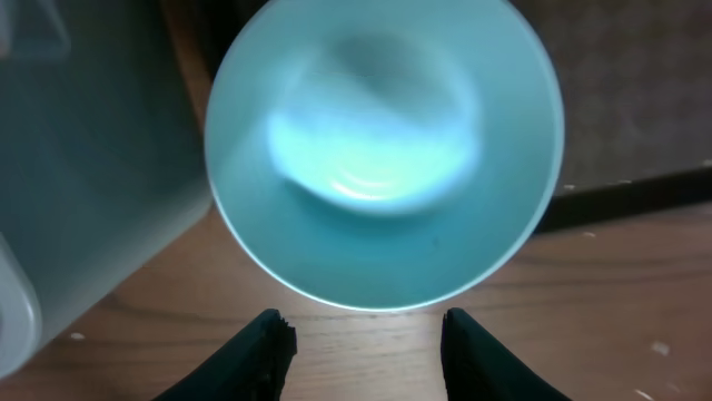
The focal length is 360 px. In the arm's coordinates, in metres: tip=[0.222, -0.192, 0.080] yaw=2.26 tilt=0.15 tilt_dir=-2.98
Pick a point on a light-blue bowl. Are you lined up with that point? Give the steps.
Light-blue bowl: at (386, 256)
Where the gripper would land: (344, 216)
Offset right in the image ≈ 0.019 m
Offset up in the image ≈ -0.014 m
Image right, in the arm's axes = (cos(yaw), sin(yaw)) = (cos(2.26), sin(2.26)) = (-0.636, 0.772)
Image up, in the arm's axes = (-sin(yaw), cos(yaw)) = (-0.772, -0.636)
Move = offset right · image right + offset up · image up = 0.019 · (-0.636, 0.772) + (-0.014) · (-0.772, -0.636) = (-0.001, 0.024) m
New position = tip + move = (0.222, -0.192) + (-0.001, 0.024) = (0.221, -0.168) m
Distance to move = √((-0.001)² + 0.024²) = 0.024 m
Lined up (within 0.02 m)? 0.024 ≥ 0.02, so no
